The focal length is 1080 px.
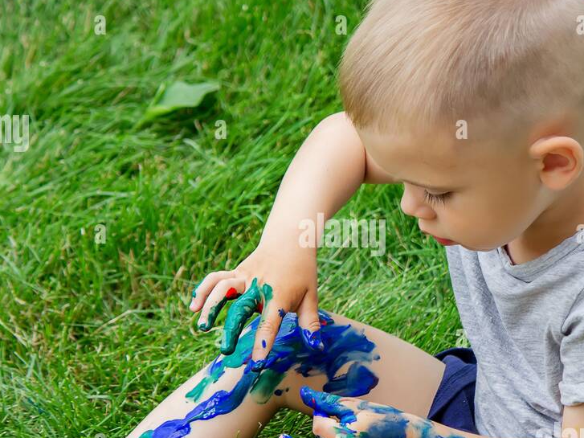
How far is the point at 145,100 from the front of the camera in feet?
9.15

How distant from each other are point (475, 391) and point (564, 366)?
30 centimetres

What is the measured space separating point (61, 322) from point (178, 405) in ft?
1.66

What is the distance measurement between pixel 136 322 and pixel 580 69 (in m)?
1.16

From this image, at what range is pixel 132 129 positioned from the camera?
2.71 m

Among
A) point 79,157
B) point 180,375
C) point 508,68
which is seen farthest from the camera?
point 79,157

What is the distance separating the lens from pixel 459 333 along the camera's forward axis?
2.12 metres

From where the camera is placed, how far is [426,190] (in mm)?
1472

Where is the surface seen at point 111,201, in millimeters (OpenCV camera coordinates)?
(-407, -39, 2462)

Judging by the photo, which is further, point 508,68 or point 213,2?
point 213,2

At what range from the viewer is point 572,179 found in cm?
143

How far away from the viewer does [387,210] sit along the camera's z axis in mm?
2401

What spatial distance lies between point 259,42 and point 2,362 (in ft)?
3.63

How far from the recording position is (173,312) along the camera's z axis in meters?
2.26

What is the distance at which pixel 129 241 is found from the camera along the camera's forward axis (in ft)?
7.82

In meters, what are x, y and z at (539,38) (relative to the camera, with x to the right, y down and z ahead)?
(0.32, -0.23, 1.38)

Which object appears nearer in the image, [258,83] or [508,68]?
[508,68]

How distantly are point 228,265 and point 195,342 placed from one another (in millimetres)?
237

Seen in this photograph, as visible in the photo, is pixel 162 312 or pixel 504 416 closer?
pixel 504 416

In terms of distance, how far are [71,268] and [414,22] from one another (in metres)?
1.18

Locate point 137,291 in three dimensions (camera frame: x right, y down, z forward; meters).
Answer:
(-0.33, 0.16, 2.33)

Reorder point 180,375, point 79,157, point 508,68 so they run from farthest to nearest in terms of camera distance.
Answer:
point 79,157, point 180,375, point 508,68

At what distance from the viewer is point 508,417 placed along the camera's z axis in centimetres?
166
